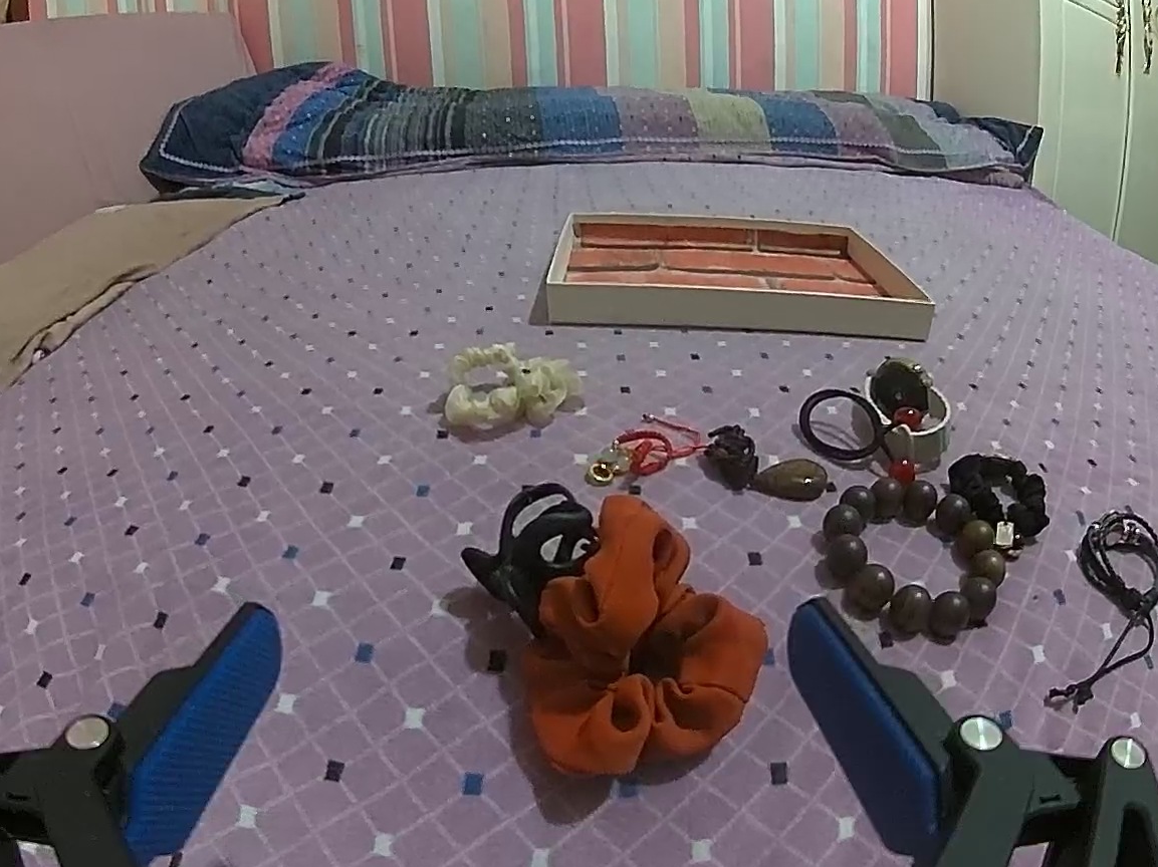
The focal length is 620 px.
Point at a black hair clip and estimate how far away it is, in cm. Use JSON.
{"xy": [520, 567], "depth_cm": 21.5}
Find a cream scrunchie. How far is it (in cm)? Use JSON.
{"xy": [537, 385], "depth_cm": 34.4}
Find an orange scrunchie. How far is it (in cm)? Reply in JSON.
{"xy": [643, 666], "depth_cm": 20.0}
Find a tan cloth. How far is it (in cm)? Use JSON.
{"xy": [13, 313], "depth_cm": 56.2}
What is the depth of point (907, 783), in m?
0.06
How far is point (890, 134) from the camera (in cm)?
114.9
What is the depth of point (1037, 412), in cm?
33.3
